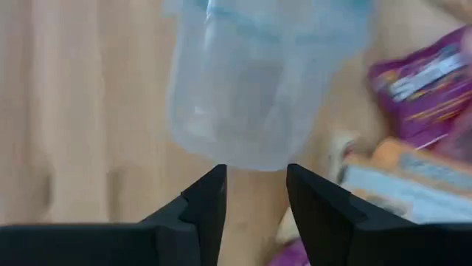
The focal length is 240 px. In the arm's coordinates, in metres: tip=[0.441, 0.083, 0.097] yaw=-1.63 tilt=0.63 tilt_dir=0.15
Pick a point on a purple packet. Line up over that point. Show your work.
Purple packet: at (422, 82)
Spot straight below the gripper: (267, 188)
Offset right in the picture ≈ 0.128 m
Offset up in the picture ≈ 0.082 m
Picture right, in the arm's axes = (cos(yaw), sin(yaw)) = (cos(-1.63), sin(-1.63)) = (-0.059, -0.998)
Picture up, in the arm's axes = (-sin(yaw), cos(yaw)) = (0.998, -0.059)
Move = offset right × picture right + offset up × picture up = 0.128 × (-0.059, -0.998) + 0.082 × (0.998, -0.059) = (0.074, -0.133) m
Target = tip + move = (0.441, 0.083) + (0.074, -0.133) = (0.515, -0.050) m
Length of the move = √(0.074² + (-0.133)²) = 0.152 m
Lined up before moving (within 0.02 m)? 0.152 ≥ 0.02, so no
